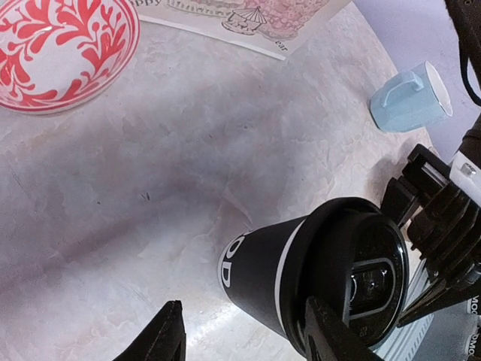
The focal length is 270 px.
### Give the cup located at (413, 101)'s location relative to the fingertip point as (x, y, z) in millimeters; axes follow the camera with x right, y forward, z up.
(220, 187, 153)

